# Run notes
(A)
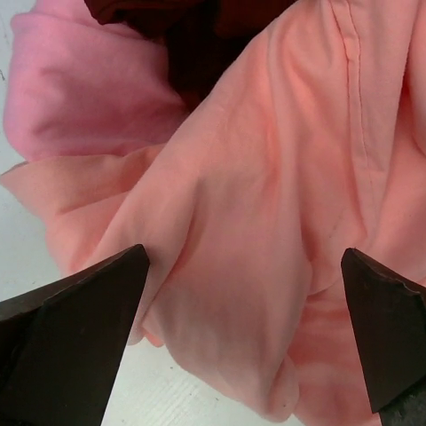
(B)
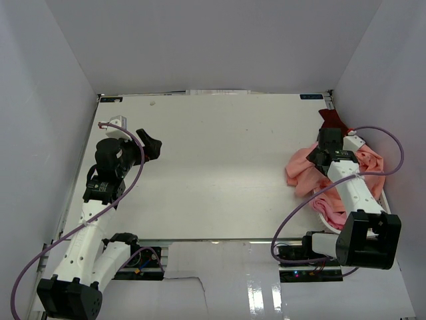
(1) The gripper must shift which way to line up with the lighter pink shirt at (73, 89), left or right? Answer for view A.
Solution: left
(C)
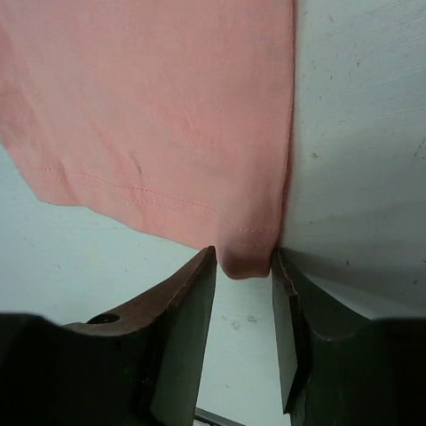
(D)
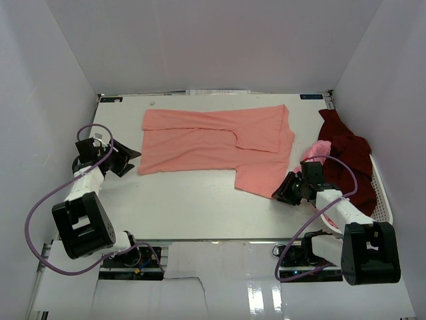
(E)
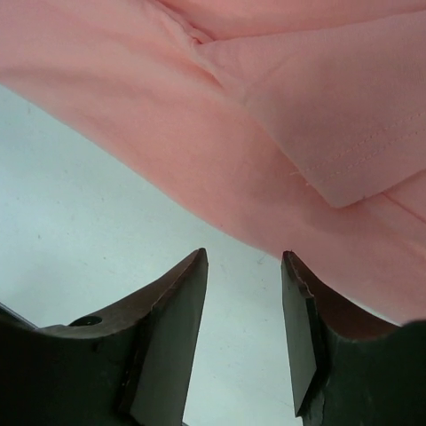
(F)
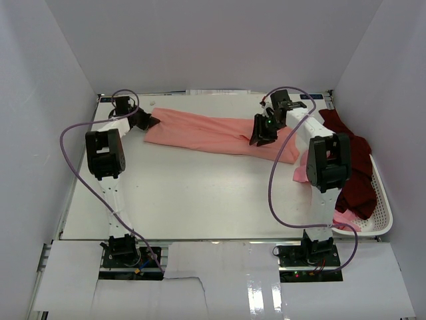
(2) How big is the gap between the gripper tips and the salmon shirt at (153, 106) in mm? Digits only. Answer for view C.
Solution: 73
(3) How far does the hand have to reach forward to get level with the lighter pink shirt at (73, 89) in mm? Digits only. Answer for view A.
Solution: 58
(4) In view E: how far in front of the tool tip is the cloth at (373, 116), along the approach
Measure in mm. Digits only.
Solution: 38
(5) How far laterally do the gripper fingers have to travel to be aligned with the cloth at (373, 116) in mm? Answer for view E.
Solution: 52 right
